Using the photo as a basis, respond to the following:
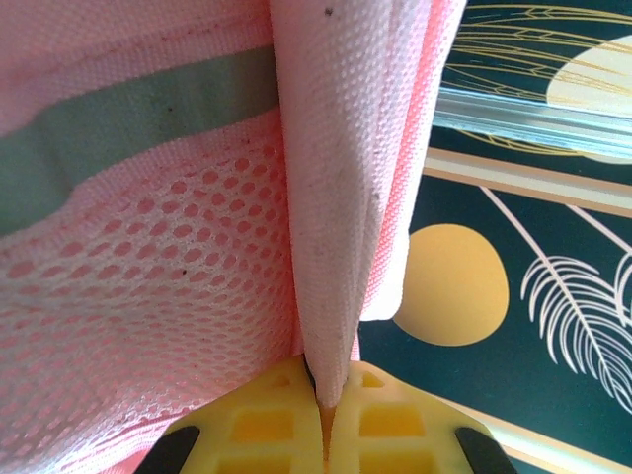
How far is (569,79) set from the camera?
0.46 meters

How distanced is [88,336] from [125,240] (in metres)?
0.02

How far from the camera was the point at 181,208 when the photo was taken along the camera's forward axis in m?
0.08

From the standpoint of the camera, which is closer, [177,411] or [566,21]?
[177,411]

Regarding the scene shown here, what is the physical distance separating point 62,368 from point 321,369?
50mm

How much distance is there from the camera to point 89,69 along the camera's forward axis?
0.07 meters

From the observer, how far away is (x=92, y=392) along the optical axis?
8.0cm

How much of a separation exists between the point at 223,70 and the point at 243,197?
2.5cm

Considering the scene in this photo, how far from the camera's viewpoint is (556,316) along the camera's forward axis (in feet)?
1.75

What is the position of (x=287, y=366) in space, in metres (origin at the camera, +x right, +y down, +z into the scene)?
(-0.006, 0.028, 0.086)

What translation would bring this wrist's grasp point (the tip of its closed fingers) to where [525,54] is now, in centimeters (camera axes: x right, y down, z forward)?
(23.7, -24.2, 34.1)

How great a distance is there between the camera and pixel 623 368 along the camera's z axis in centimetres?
50.5

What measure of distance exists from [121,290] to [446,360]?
0.56m

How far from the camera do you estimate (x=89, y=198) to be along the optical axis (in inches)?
2.84

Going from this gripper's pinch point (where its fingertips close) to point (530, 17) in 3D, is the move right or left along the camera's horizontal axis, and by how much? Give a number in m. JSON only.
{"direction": "right", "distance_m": 0.210}

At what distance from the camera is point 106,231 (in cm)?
7.3

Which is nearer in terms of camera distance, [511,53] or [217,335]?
[217,335]

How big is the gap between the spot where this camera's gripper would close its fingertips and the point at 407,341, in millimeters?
515

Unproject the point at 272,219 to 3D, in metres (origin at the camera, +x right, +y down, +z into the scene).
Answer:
(-0.009, -0.004, 0.088)

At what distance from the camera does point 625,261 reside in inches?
20.36

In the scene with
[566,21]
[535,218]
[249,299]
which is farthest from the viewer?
[535,218]

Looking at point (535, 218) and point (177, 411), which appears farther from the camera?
point (535, 218)

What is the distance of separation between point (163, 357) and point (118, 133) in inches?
1.95

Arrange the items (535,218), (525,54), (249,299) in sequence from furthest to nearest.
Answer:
(535,218) → (525,54) → (249,299)

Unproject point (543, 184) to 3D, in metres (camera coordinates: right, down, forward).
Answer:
(0.326, -0.078, 0.551)

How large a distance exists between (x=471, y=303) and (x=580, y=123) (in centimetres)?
28.5

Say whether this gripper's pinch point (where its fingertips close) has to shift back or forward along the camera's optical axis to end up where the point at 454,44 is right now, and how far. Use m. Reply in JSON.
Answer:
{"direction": "forward", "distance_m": 0.359}
